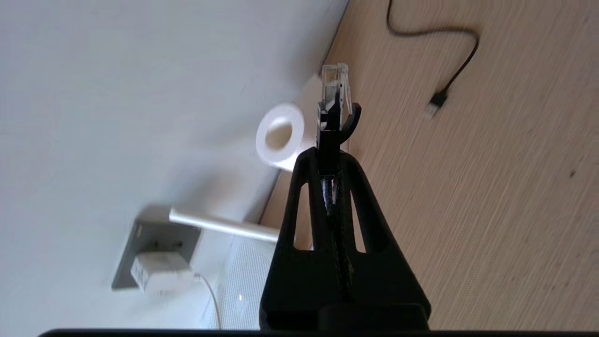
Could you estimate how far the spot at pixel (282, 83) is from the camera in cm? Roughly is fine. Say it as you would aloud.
forty-five centimetres

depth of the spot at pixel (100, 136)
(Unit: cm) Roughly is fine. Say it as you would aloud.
thirty-one centimetres

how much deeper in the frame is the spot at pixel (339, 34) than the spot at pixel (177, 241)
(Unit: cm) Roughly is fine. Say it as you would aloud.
ten centimetres

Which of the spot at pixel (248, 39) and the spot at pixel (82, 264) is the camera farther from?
the spot at pixel (248, 39)

